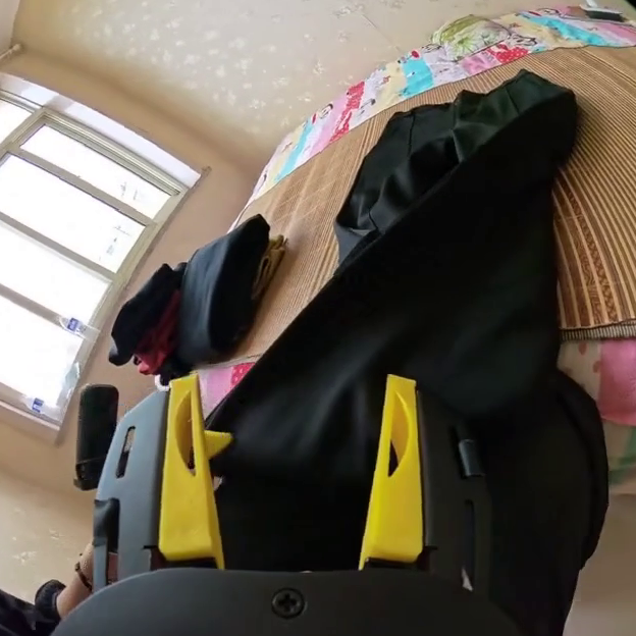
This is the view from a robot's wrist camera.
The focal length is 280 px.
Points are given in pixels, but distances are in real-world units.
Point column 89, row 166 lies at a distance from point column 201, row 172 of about 846mm.
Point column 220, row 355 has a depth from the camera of 615mm.
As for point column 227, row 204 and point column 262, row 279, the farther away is point column 227, row 204.
